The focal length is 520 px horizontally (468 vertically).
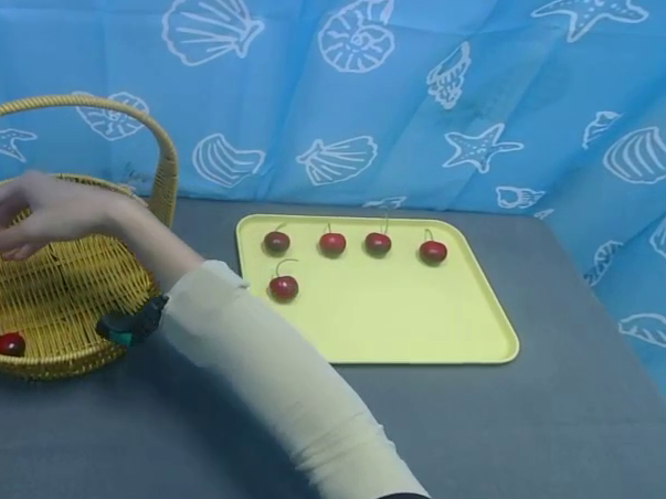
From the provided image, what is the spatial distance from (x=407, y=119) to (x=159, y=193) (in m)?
0.307

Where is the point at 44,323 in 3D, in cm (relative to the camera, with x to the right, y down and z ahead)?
(-29.8, 9.1, 50.6)

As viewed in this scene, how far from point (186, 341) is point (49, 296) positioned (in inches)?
9.26

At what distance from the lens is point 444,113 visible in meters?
0.647

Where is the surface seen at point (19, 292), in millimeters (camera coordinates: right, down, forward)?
(-340, 57, 520)

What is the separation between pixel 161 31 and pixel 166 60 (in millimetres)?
40

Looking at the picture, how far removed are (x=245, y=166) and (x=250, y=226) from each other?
0.298 ft

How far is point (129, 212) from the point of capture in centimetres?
39.7

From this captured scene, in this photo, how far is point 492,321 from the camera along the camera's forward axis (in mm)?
677

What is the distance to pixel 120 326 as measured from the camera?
409 millimetres

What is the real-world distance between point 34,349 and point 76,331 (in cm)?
4.6

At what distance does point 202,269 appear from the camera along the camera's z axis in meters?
0.390

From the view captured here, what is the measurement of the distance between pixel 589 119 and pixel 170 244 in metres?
0.535

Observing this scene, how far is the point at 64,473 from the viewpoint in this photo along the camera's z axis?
17.59 inches

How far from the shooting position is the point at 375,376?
61.0cm

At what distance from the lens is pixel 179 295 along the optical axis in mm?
387

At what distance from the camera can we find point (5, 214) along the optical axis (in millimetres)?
444

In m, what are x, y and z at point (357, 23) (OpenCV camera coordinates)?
(0.025, -0.244, 0.517)
